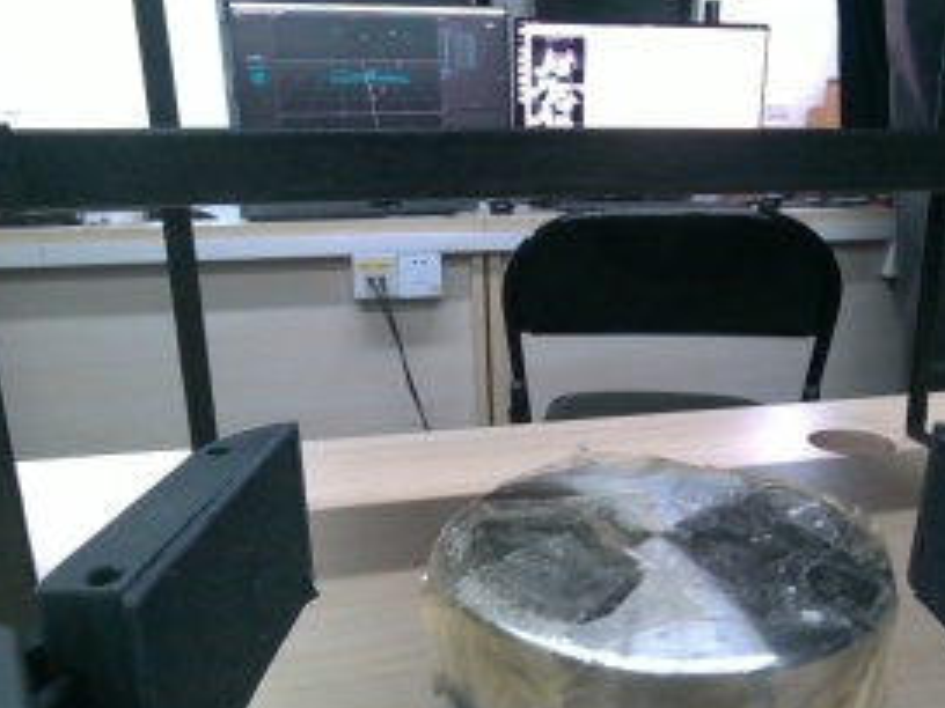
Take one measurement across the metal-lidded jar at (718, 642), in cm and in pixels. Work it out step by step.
Actual size ~ 4.7 cm
Edges: (432, 642), (891, 642)
Size in the image = 891 - 432 = 459 px
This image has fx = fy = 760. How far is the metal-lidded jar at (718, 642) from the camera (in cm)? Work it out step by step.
Distance = focal length * actual size / size in the image = 760 * 4.7 / 459 = 7.8 cm
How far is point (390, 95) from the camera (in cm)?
170.4
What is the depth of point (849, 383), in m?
1.650
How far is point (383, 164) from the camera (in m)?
0.176
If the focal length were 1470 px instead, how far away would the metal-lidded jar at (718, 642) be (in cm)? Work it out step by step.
Distance = focal length * actual size / size in the image = 1470 * 4.7 / 459 = 15.1 cm
